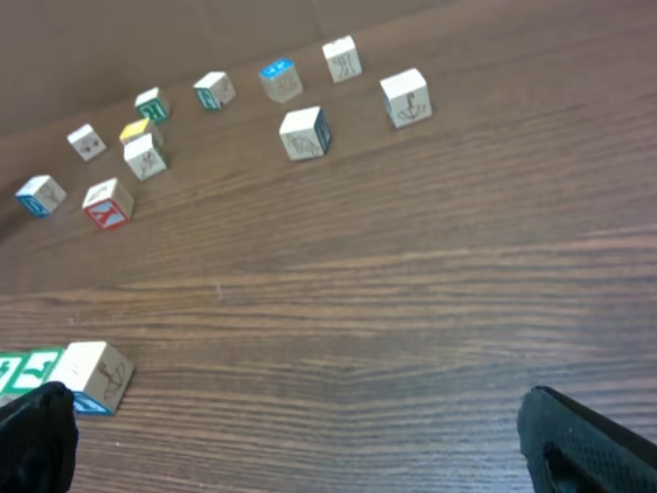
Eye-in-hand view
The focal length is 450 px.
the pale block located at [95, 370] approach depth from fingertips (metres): 0.122
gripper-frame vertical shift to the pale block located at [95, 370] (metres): down 0.094
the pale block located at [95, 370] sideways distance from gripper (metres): left 0.119
